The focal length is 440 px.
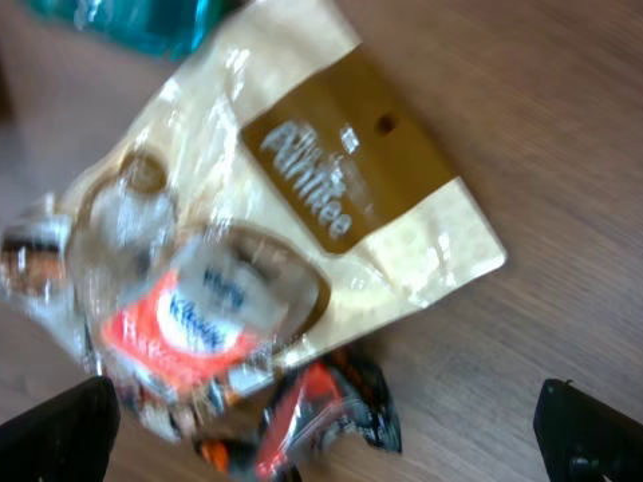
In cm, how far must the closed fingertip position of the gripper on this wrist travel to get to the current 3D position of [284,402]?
15.2

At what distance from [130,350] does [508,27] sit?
22.8 centimetres

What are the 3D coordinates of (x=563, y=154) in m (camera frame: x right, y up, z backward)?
(0.106, 0.038, -0.189)

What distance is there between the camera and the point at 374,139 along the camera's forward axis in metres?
0.17

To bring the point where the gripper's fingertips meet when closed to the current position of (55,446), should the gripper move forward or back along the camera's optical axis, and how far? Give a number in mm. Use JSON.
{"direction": "back", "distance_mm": 20}

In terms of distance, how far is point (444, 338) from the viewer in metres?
0.23

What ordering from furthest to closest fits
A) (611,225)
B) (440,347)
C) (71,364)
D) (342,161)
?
(71,364), (440,347), (611,225), (342,161)

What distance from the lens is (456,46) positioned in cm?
18.1

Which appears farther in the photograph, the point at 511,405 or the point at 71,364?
the point at 71,364

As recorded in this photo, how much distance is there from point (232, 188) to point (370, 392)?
0.13 meters

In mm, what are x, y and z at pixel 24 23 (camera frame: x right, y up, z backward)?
(-146, 107, -213)

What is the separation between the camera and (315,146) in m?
0.17

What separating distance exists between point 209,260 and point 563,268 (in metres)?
0.17

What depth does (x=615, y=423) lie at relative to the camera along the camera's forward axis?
7.0cm

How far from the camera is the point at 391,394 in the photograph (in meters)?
0.25

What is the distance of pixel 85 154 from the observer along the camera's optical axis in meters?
0.23

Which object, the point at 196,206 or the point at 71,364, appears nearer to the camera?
the point at 196,206

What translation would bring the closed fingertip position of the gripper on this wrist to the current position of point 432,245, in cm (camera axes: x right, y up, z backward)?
(4.4, 3.3, -8.1)

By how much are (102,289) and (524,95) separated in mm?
218

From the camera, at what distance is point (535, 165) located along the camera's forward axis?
0.631 feet

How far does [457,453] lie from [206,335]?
0.17 m

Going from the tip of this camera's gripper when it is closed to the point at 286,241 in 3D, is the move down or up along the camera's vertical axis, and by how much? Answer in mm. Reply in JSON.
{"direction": "up", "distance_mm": 34}

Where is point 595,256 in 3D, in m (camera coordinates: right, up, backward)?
(0.129, -0.007, -0.201)

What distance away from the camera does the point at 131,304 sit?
21.4cm

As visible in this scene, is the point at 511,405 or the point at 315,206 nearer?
the point at 315,206

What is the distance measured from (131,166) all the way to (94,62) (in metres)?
0.06

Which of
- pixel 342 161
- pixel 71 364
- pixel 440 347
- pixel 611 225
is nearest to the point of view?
pixel 342 161
